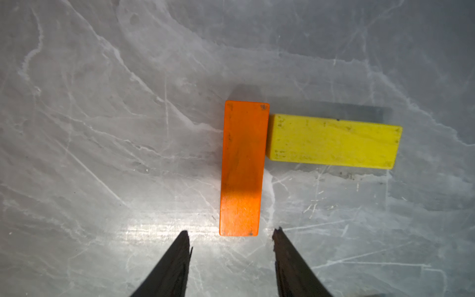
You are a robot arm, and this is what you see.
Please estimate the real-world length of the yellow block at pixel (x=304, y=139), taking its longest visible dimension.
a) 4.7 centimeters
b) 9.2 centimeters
b
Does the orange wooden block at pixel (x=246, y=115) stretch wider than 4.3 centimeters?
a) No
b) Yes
a
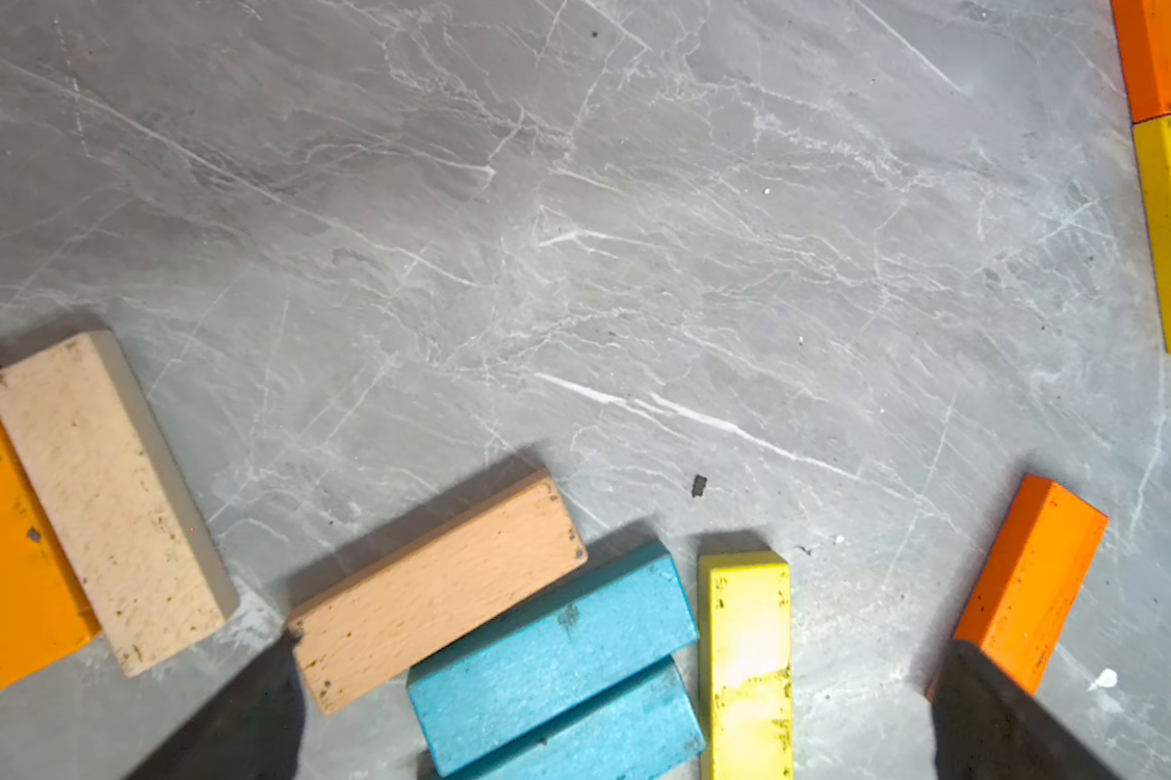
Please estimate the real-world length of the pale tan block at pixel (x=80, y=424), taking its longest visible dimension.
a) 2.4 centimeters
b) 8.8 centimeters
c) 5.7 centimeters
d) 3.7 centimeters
b
